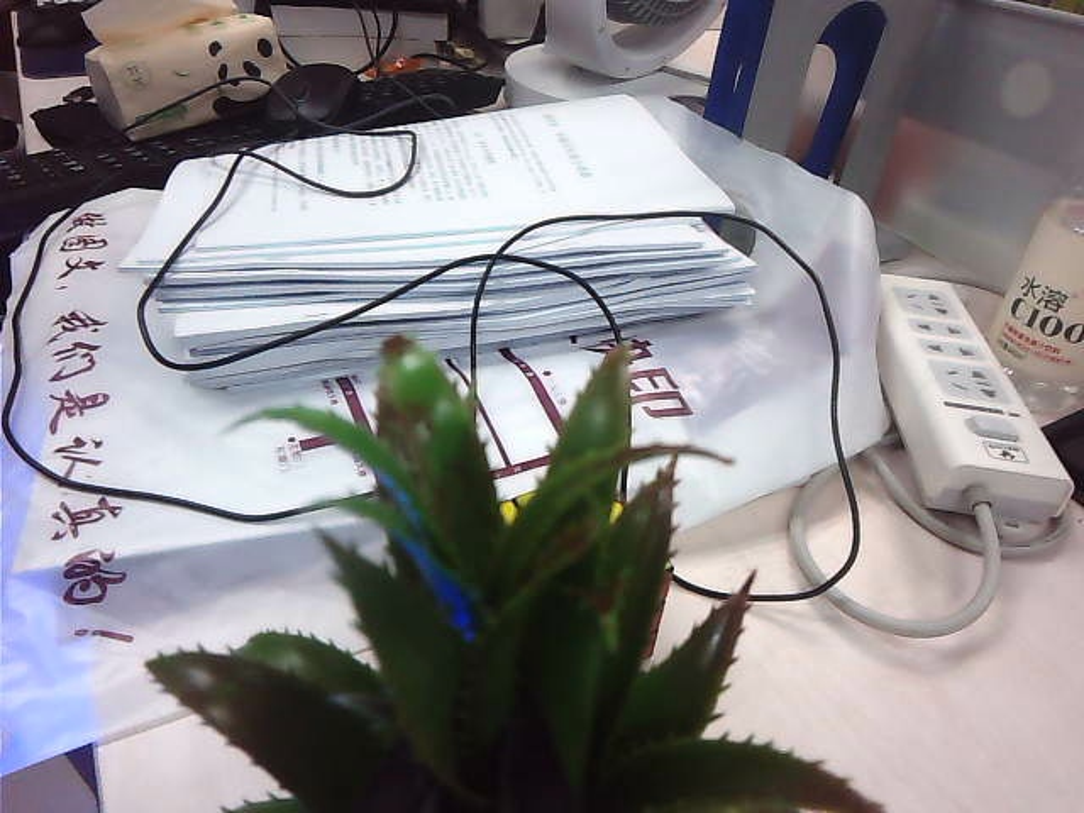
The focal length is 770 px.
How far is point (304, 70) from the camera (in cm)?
62.7
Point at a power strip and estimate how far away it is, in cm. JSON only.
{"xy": [966, 398], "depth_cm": 39.0}
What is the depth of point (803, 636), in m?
0.326
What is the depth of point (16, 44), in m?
0.860
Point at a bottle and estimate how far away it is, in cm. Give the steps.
Position in the image: (1050, 324)
Opposite edges: (1036, 226), (1036, 410)
Size in the image = 410 - 226 = 184 px
Physical size ~ 10.7 cm
Depth = focal length * physical size / size in the image = 770 * 10.7 / 184 = 44.8 cm
